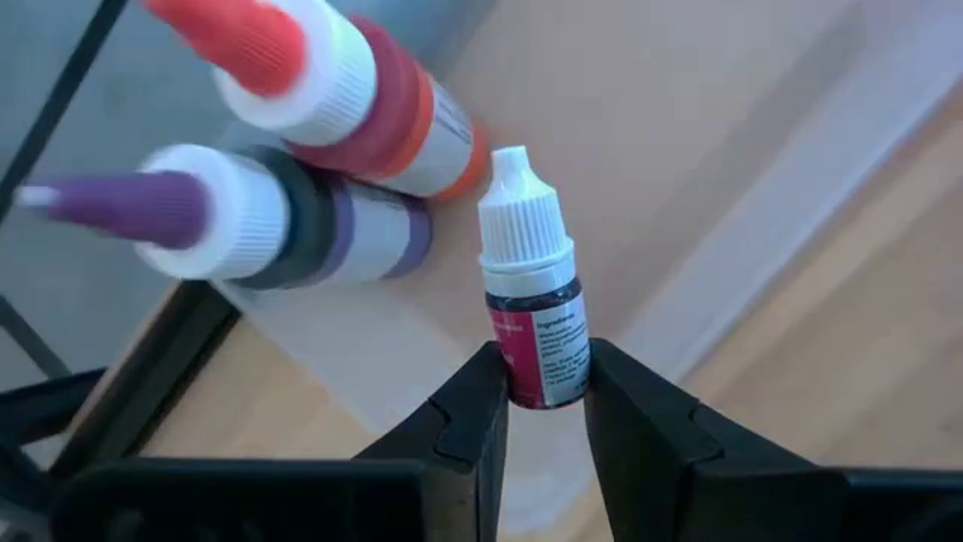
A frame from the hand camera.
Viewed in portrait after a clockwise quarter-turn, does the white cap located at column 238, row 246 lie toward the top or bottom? top
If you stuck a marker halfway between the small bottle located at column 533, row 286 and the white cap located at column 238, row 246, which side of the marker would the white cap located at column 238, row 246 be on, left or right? left
